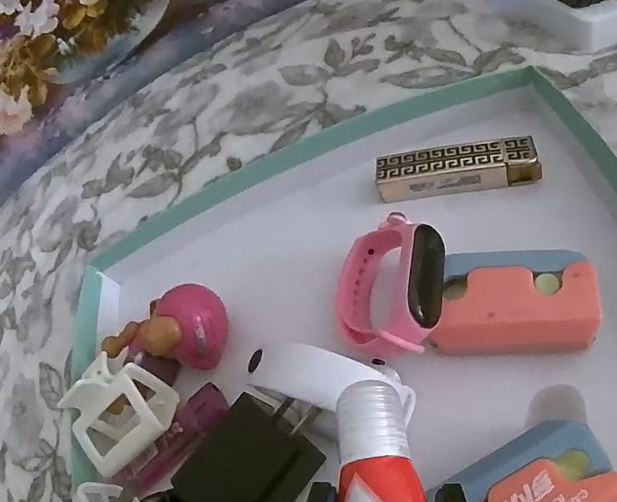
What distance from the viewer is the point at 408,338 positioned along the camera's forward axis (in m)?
0.156

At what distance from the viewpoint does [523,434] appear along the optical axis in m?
0.138

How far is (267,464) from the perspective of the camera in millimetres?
156

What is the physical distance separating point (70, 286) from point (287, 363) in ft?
0.857

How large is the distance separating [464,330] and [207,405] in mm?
122

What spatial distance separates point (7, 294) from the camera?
39.8 centimetres

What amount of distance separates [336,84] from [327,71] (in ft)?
0.077

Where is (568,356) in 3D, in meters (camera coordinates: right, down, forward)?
(0.102, 0.038, 0.157)

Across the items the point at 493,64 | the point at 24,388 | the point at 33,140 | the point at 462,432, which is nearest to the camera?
the point at 462,432

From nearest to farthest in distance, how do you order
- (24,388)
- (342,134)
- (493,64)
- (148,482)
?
(148,482) → (342,134) → (493,64) → (24,388)

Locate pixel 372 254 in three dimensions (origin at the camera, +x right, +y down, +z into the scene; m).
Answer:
(0.029, 0.001, 0.210)

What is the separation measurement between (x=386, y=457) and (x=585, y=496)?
2.85 inches

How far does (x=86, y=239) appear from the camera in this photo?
35.8 centimetres

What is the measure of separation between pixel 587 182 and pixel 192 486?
0.749ft

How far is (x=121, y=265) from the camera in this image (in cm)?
29.1

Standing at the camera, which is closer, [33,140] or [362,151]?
[362,151]

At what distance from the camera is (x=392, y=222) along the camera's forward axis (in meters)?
0.190

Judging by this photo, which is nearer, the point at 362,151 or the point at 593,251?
the point at 593,251

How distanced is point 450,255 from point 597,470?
105 millimetres

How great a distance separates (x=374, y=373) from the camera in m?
0.145

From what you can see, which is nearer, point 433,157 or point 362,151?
point 433,157

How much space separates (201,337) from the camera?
20.5cm

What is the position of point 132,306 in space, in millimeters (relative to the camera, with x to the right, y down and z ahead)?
(-115, 30, 282)
